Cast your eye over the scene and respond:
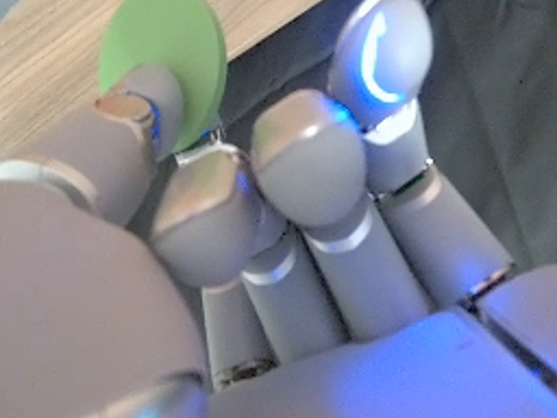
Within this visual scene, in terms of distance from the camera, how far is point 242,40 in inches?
21.34

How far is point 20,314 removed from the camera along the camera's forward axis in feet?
0.157

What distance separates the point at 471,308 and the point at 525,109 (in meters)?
0.460

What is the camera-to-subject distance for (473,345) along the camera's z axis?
75 mm

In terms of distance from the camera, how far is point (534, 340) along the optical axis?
2.86 inches

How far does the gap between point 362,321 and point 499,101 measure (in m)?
0.466

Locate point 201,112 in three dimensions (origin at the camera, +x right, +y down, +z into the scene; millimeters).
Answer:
(-18, -21, 118)

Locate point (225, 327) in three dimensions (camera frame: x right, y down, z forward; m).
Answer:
(-0.012, 0.025, 0.111)

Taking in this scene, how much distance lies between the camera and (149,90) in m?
0.101

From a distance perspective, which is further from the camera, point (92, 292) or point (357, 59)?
point (357, 59)

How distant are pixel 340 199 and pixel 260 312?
0.036 m

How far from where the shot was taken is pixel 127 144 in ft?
0.276

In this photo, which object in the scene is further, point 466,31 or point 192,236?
point 466,31

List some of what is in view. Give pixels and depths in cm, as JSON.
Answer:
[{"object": "flat green round coin", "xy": [162, 42], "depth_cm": 11.9}]

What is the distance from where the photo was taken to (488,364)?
0.232 feet

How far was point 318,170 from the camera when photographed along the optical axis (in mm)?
81

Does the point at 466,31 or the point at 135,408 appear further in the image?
the point at 466,31

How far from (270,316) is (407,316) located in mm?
30
